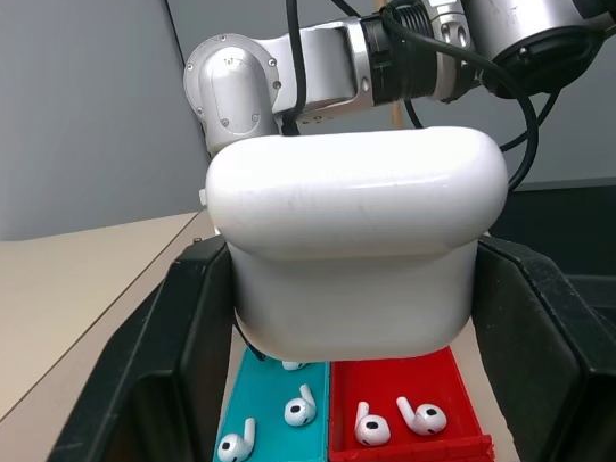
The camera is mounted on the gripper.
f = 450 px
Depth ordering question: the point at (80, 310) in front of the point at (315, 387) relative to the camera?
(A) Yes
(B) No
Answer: (B) No
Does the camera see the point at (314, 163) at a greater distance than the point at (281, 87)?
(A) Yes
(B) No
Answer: (B) No
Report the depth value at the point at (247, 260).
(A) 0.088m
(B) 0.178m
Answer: (A) 0.088m
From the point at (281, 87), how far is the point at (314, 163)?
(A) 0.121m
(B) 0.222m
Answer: (B) 0.222m
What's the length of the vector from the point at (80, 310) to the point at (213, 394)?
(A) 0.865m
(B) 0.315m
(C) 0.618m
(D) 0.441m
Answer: (D) 0.441m
